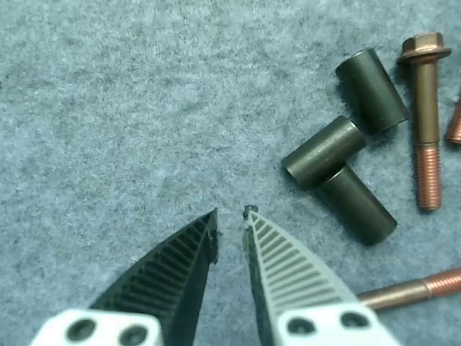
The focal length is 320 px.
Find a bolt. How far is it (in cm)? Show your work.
Position in the image: (425, 122)
Endpoints: (416, 198), (425, 33)
Span in pixels = sqrt((425 - 416)^2 + (198 - 33)^2) = 165 px
Real span ≈ 7.1 cm
Distance = focal length * real span / span in pixels = 320 * 7.1 / 165 = 13.8 cm
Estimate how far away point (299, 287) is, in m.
0.089
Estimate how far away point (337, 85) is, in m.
0.153
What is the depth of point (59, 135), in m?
0.168
